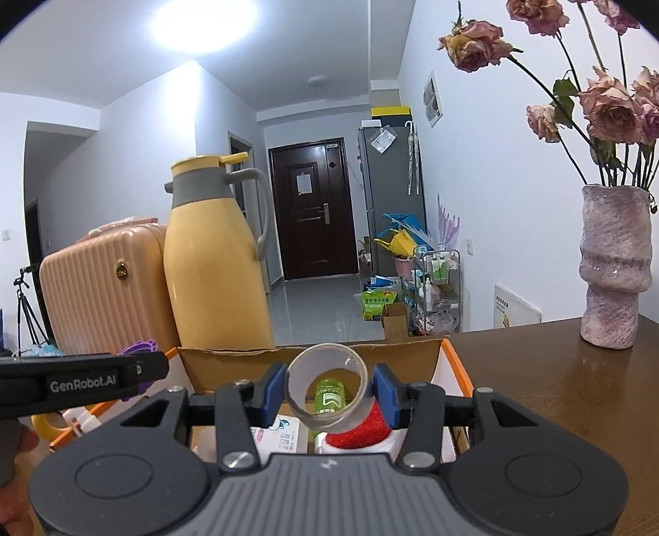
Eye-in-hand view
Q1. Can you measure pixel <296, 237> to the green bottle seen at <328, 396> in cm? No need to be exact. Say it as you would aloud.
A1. four hundred forty centimetres

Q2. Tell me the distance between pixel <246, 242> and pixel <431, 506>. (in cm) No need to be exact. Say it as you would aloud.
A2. thirty-eight centimetres

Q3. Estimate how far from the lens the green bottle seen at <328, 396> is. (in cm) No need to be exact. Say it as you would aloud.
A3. twenty-nine centimetres

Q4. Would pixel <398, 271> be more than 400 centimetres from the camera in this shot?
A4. no

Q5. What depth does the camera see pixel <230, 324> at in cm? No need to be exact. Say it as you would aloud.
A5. thirty-eight centimetres

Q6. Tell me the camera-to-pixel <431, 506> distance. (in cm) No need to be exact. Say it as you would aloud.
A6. four centimetres

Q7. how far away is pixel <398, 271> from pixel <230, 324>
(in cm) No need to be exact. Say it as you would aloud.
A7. two hundred forty-four centimetres

